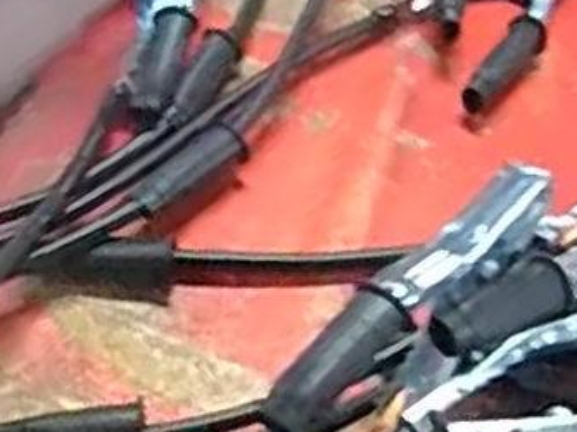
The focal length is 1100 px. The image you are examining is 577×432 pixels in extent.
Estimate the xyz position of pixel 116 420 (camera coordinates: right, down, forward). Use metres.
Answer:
(-0.066, 0.078, 0.422)

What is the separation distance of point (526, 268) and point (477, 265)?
2.2 cm

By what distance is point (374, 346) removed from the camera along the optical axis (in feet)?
1.231

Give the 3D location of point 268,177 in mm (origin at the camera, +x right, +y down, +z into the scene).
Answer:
(-10, -19, 529)

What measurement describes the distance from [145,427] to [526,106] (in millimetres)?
268

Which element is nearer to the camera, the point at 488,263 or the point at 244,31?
the point at 488,263

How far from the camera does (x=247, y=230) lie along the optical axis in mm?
505

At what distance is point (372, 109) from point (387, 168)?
42 millimetres

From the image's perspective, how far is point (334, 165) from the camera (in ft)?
1.763

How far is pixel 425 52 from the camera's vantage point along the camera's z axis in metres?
0.585

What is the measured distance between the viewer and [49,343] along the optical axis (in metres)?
0.468

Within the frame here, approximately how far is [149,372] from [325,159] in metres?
0.141

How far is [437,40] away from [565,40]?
70mm

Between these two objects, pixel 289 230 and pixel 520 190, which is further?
pixel 289 230

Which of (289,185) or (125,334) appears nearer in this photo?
(125,334)

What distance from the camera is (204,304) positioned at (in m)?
0.482

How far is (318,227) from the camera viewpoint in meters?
0.513

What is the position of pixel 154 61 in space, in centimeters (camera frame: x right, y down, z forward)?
(-6.5, -7.6, 53.3)

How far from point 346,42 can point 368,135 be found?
6.0 cm

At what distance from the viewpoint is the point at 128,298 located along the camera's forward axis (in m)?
0.481

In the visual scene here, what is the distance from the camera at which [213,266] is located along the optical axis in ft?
1.601

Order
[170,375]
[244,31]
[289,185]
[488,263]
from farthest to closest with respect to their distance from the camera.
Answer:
1. [244,31]
2. [289,185]
3. [170,375]
4. [488,263]

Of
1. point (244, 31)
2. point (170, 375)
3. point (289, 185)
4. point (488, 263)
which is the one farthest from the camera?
point (244, 31)
